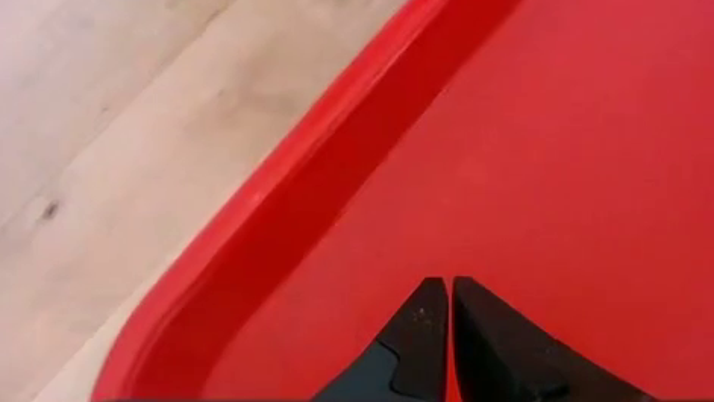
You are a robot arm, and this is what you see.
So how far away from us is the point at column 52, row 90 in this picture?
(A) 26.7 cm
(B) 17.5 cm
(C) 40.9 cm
(B) 17.5 cm

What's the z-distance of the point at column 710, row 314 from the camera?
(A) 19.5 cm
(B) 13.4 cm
(B) 13.4 cm

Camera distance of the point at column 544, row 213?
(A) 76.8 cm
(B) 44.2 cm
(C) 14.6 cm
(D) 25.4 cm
(C) 14.6 cm

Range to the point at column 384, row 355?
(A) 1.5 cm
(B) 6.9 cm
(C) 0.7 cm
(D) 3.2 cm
(B) 6.9 cm

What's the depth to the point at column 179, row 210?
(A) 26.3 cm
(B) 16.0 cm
(B) 16.0 cm

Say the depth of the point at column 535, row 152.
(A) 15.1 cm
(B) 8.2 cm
(A) 15.1 cm

